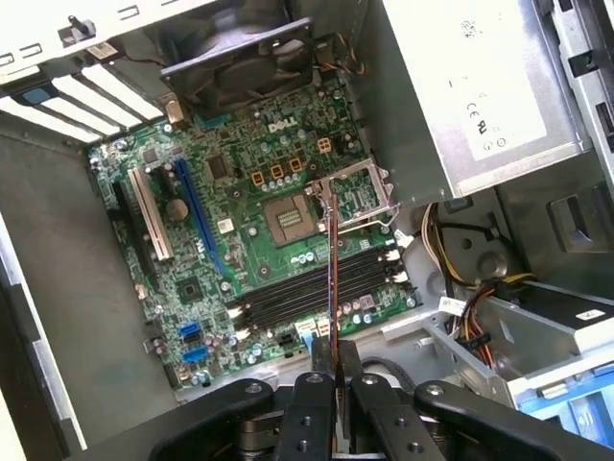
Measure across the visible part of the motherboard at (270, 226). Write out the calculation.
True span ~ 24.7 cm
Opposite edges: (130, 270), (389, 190)
Span in pixels = sqrt((389 - 130)**2 + (270 - 190)**2) = 271 px
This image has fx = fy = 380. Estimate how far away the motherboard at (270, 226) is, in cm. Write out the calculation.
Depth = focal length * true span / span in pixels = 380 * 24.7 / 271 = 34.6 cm
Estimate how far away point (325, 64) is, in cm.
31.2
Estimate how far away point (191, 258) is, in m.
0.350
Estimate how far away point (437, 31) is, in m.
0.206
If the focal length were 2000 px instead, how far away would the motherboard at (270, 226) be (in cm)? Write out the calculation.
Depth = focal length * true span / span in pixels = 2000 * 24.7 / 271 = 182.3 cm
